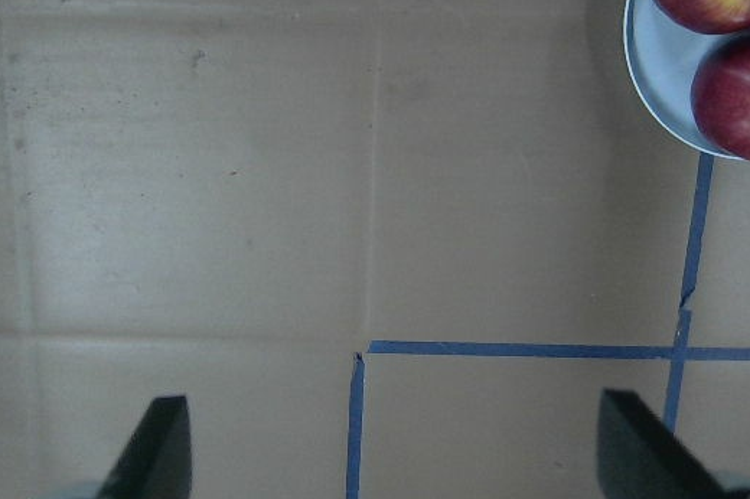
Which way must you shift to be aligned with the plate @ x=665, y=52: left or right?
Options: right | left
right
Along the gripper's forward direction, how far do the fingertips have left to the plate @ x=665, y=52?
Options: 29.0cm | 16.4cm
29.0cm
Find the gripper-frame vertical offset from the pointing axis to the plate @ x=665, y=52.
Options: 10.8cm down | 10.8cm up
10.8cm up
